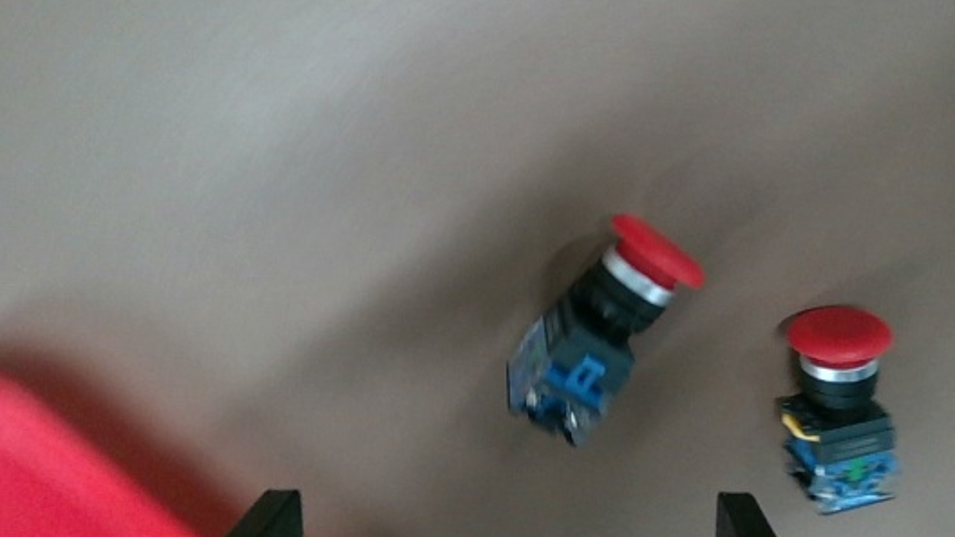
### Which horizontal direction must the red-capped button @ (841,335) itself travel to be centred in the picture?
left

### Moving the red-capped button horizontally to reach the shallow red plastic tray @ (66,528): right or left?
left

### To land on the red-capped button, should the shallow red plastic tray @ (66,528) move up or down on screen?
up

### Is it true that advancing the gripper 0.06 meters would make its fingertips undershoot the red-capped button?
yes

